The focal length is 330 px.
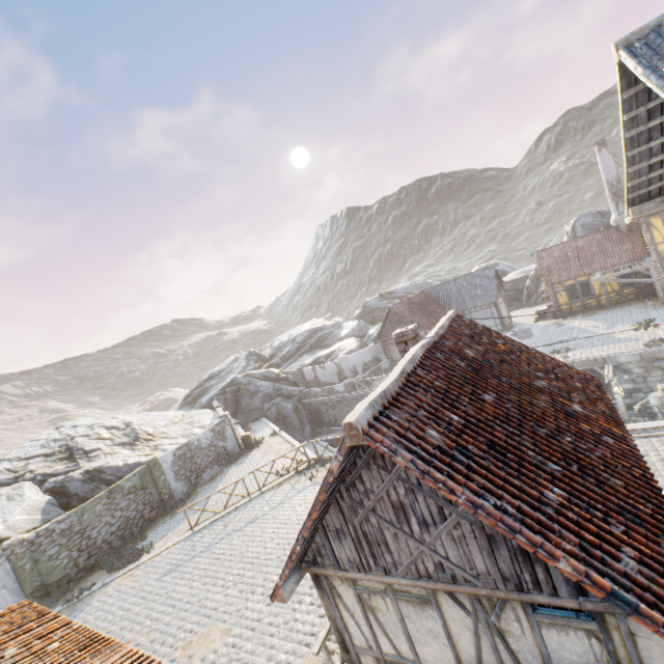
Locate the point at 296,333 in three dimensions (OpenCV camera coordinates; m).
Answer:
(-5.18, 0.22, 48.00)

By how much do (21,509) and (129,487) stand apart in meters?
4.80

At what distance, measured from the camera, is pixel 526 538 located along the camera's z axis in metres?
3.53

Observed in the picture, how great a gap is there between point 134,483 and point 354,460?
1874 centimetres

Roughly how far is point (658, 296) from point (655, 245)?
3.35 m

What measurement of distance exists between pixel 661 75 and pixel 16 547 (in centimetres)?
2472

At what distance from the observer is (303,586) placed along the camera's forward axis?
10.1 metres

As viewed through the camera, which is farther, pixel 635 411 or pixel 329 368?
pixel 329 368

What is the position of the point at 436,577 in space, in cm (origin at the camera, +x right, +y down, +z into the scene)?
(157, 369, 500)

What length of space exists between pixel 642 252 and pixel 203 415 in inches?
1507

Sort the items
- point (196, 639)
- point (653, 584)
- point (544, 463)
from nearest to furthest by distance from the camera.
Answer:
1. point (653, 584)
2. point (544, 463)
3. point (196, 639)

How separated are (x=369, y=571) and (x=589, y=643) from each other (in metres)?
3.03

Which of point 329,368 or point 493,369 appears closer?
point 493,369

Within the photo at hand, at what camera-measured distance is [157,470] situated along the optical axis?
64.3ft

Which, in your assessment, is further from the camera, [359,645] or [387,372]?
[387,372]

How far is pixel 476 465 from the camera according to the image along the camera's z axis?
436 centimetres

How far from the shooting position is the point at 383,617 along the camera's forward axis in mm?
6082

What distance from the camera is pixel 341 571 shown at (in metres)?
5.87

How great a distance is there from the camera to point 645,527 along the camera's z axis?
4.29 meters

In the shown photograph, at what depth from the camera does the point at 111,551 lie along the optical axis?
54.9ft

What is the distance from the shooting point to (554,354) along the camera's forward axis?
20656 millimetres

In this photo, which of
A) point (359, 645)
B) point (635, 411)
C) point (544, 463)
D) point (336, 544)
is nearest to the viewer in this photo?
point (544, 463)

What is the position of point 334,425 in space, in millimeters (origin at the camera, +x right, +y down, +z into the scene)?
(246, 8909, 31500)
